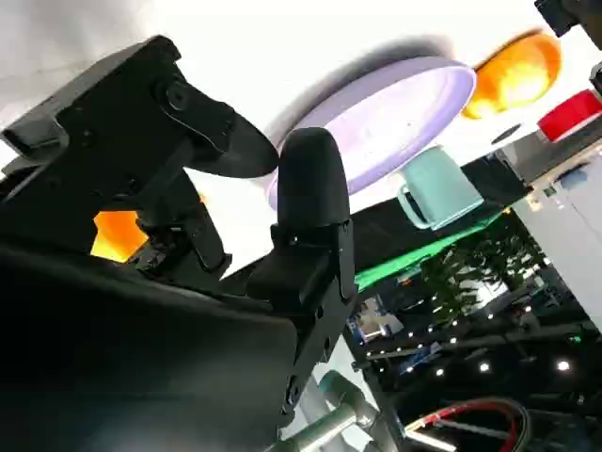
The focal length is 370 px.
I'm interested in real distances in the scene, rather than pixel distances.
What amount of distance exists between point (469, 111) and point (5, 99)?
13.58 inches

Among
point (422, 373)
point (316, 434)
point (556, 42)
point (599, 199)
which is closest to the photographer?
point (556, 42)

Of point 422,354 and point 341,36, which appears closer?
point 341,36

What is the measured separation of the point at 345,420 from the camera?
4.062 feet

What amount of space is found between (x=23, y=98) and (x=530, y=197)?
2.77m

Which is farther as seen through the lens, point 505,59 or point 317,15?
point 505,59

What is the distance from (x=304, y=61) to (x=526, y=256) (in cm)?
442.2

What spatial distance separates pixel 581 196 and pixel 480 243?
1.92 meters

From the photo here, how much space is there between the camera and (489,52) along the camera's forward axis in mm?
315

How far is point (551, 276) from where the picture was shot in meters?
3.80

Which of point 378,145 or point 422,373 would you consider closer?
point 378,145

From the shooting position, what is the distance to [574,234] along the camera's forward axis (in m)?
2.26

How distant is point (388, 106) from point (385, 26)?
96 millimetres

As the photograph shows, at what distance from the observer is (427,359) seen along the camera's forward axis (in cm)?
433.0

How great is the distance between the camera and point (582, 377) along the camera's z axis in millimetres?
3341

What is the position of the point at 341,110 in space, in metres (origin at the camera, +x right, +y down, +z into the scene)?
(0.025, -0.073, 0.225)

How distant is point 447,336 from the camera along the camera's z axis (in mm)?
4222

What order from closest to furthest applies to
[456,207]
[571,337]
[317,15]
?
[317,15], [456,207], [571,337]

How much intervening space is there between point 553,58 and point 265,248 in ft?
1.31

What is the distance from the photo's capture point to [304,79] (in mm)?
219

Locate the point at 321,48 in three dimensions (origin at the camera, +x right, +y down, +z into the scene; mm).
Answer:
(11, -99, 201)

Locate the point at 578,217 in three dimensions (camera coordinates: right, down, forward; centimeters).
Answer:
(167.6, -7.1, 220.3)

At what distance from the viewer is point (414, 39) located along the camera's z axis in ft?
0.78
